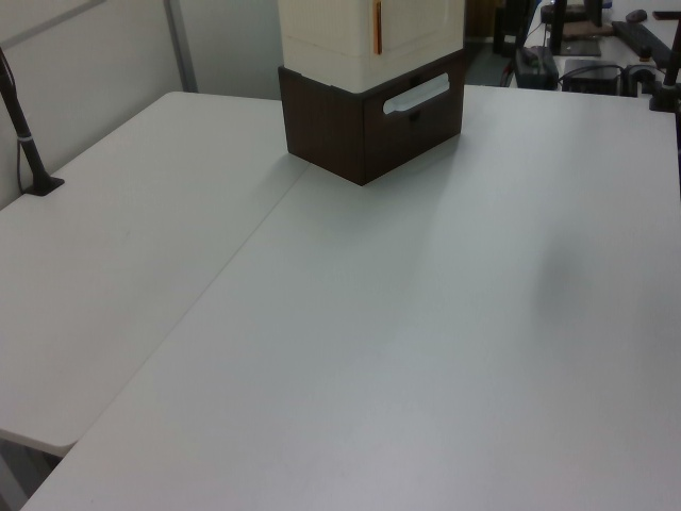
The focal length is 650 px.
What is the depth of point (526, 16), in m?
0.984
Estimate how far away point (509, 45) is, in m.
1.001
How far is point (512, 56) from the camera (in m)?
1.010
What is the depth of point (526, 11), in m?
0.985
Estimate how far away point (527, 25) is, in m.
1.070
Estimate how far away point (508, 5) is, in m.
0.958
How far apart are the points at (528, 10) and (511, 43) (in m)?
0.052
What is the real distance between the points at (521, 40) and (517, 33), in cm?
12.6
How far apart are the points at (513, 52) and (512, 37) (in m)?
0.024
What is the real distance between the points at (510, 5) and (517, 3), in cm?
1.1
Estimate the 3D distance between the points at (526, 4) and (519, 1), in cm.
4.3
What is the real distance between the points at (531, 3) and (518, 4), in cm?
5.0
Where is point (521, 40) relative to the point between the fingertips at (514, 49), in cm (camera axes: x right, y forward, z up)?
2.0, 3.0, 2.4
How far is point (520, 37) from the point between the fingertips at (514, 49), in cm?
4.4
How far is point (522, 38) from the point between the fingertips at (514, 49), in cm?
4.4
